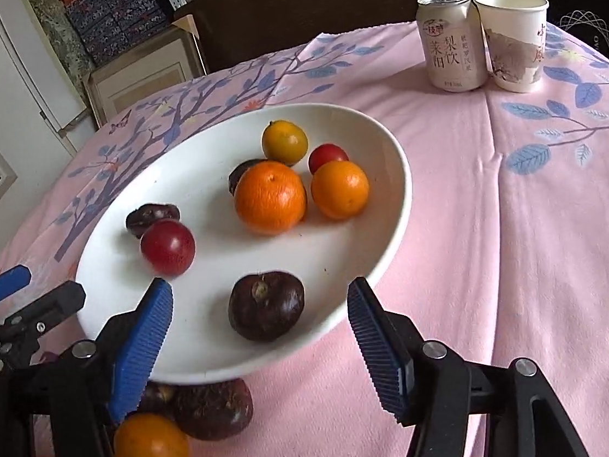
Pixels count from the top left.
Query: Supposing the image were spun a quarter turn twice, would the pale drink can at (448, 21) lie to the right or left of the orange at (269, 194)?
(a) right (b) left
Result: b
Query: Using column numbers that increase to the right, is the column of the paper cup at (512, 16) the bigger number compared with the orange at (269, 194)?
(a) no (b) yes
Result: b
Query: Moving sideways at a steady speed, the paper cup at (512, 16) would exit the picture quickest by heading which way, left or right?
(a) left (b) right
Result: b
